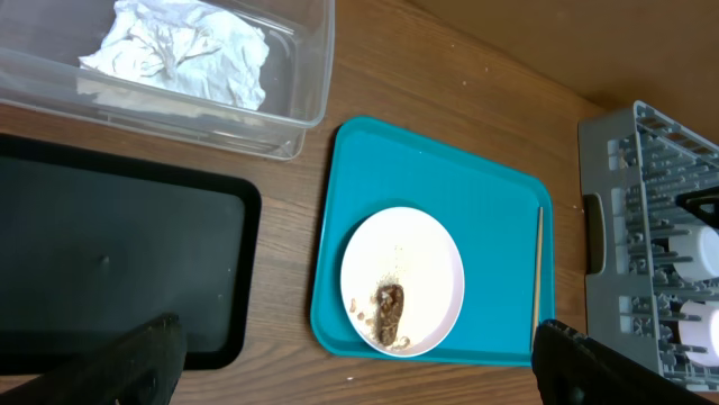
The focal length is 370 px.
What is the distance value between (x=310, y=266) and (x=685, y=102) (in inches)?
33.44

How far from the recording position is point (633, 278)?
59.5 cm

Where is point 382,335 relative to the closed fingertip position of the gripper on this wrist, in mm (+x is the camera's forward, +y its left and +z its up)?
(343, -27, -125)

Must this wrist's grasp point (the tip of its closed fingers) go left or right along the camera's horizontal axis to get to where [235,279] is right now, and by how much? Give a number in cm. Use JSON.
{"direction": "left", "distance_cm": 13.3}

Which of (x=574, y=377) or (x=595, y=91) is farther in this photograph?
(x=595, y=91)

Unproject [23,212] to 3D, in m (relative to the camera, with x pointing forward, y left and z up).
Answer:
(0.322, 0.302, -0.008)

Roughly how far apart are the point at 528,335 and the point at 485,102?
1.271 ft

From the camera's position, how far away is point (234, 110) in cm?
33.1

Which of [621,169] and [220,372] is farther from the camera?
[621,169]

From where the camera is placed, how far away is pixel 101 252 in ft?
1.123

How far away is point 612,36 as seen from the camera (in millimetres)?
604

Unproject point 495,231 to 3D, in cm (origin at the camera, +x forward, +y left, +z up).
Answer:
(57.7, -21.4, -4.4)

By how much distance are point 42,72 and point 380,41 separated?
406mm

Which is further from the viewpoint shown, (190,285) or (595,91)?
(595,91)

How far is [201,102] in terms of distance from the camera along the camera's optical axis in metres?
0.325

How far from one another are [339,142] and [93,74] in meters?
0.261

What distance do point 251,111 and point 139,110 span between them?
0.407 feet

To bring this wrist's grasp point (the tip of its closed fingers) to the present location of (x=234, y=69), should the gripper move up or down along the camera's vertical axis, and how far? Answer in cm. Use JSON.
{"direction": "up", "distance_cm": 17.4}

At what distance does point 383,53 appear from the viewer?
0.546 m

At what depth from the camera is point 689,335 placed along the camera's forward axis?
0.636 meters

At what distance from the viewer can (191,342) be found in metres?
0.361

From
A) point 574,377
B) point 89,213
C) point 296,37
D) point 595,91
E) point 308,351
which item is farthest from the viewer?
point 595,91

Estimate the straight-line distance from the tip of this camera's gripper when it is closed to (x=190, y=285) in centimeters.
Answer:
32.9

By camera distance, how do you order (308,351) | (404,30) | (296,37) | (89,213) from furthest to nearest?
(404,30)
(296,37)
(308,351)
(89,213)

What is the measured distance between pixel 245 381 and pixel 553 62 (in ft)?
2.381

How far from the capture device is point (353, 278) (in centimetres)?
44.3

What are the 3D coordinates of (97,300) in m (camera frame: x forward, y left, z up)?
(0.334, 0.244, -0.090)
